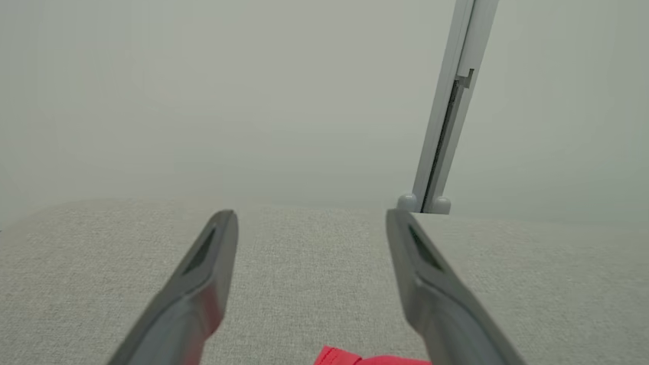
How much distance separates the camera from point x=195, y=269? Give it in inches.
Approximately 3.3 inches
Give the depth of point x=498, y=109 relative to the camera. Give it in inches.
Approximately 28.9 inches
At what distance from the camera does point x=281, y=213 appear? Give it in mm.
Approximately 440 millimetres
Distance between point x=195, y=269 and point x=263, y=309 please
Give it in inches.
Approximately 8.6 inches
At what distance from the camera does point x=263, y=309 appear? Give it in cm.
Approximately 28.6 centimetres
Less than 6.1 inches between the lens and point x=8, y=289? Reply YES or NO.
NO
